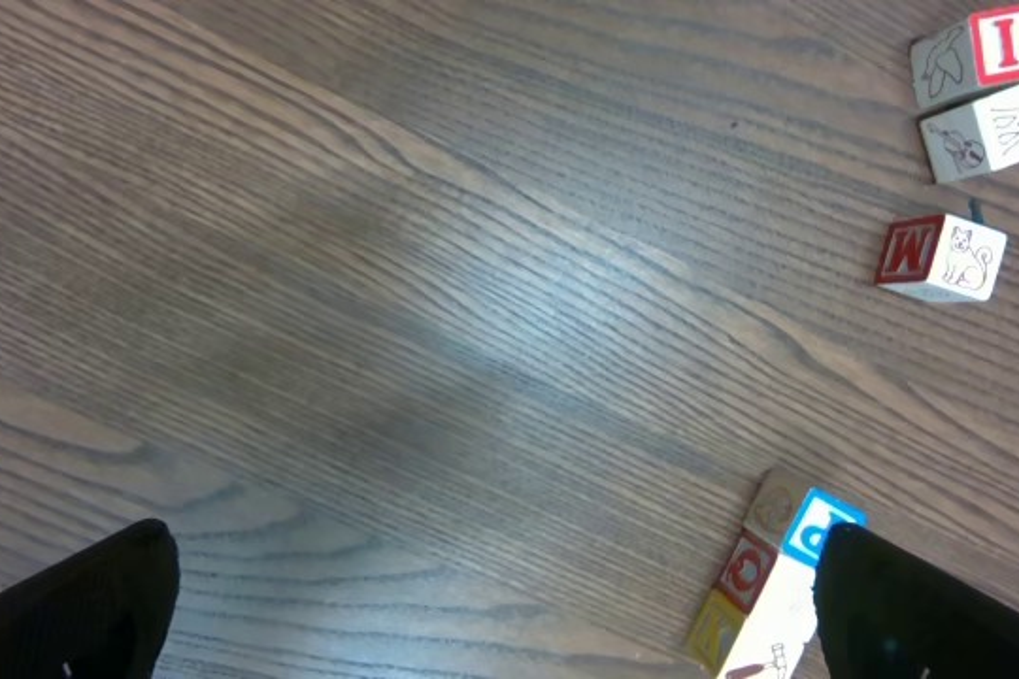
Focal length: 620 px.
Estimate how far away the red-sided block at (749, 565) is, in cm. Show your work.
True size ≈ 2.9 cm
Opposite edges: (732, 600), (761, 541)
Apparent size = sqrt((761 - 732)^2 + (600 - 541)^2) = 66 px
Distance from the camera = focal length * true size / apparent size = 620 * 2.9 / 66 = 27.2 cm
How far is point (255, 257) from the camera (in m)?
0.249
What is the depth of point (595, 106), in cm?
26.2
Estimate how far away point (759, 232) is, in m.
0.274
